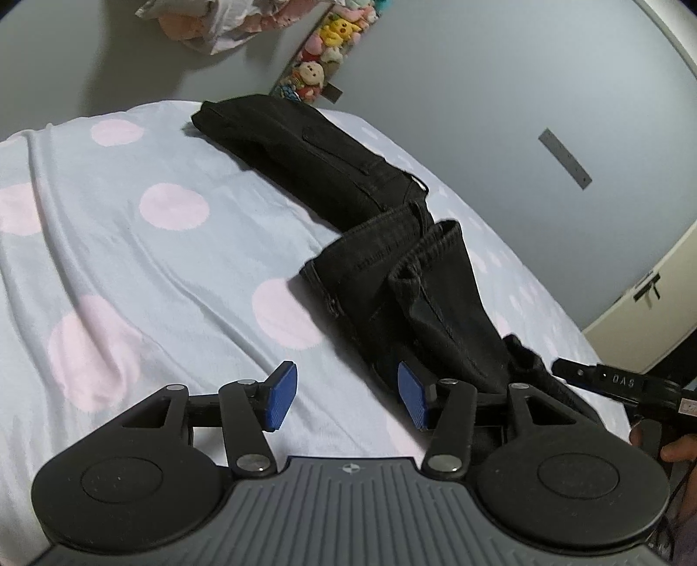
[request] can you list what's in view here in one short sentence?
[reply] there's a bed with a spotted sheet, some black clothing, plush toys, a door, a wall plate, and a gripper with another one held by a hand at the right.
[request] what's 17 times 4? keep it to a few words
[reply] it's 68
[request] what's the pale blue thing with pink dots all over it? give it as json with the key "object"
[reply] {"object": "bed sheet"}
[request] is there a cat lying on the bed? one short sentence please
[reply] no, there's no cat on the bed.
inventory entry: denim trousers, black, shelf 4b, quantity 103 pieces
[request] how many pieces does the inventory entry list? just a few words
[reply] 103 pieces
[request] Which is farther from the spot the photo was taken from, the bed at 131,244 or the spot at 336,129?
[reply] The spot at 336,129 is deeper.
